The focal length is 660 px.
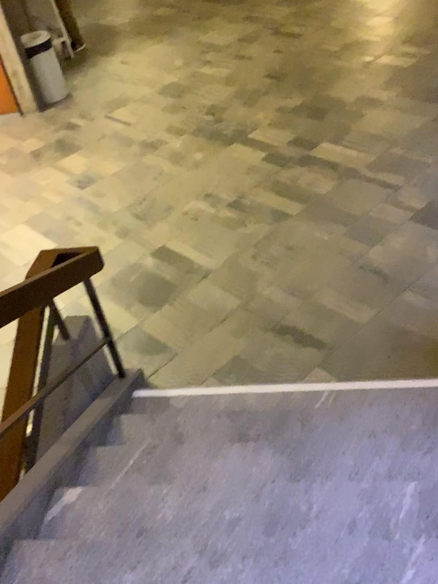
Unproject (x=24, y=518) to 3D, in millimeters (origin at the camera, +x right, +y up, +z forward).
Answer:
(-729, -851, 2517)

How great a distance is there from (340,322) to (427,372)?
2.16 feet

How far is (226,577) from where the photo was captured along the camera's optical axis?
82.5 inches

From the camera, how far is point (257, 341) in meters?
4.08

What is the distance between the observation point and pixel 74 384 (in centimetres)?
359

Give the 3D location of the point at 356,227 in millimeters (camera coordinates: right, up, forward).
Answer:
(1028, 485, 4892)

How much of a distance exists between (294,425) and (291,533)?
91 centimetres

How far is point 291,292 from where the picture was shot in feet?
14.5

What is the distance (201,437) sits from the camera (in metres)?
3.14

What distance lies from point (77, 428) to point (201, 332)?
1.25m

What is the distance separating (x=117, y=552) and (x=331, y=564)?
2.43ft

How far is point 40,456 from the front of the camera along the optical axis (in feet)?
9.67

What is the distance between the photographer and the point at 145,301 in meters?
4.58

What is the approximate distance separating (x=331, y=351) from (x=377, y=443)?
1064mm

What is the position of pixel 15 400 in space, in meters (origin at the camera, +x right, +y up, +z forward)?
(-0.91, -0.48, 2.98)

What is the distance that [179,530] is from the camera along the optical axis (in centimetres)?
239

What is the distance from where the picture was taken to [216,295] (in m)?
4.53
